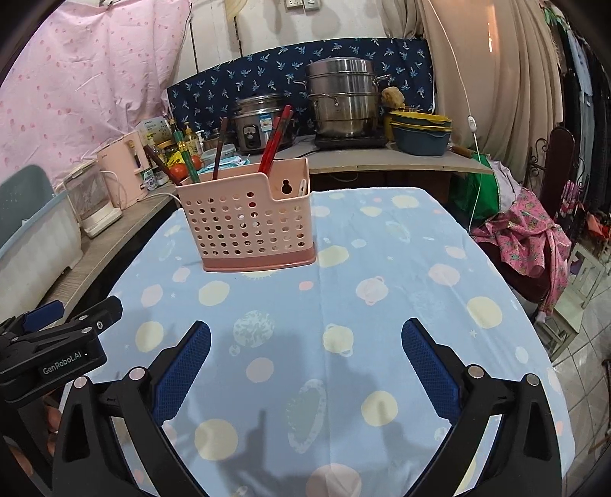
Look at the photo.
<question>Can you tell how much farther the camera is from the point at [386, 61] than from the point at [377, 306] (m)? Round it. Reply in plain English.</question>
<answer>0.56 meters.</answer>
<question>Can you tell how much farther the camera is from the point at [314, 171] than from the point at [189, 288] (m)? Round it. Reply in plain English.</question>
<answer>0.34 meters.</answer>
<question>Compute the depth of the point at [417, 280] in camera coordinates. Report lengths in m. Round it. Reply in plain English.</question>
<answer>Depth: 0.30 meters.</answer>
<question>How far away from the viewer does the point at [252, 305] sit (m)? Round it. Reply in plain English.</question>
<answer>Roughly 0.30 meters from the viewpoint.</answer>
<question>depth of the point at [186, 159]
Report lengths in m. Round it. Reply in plain English.</question>
<answer>Somewhere near 0.31 meters.</answer>
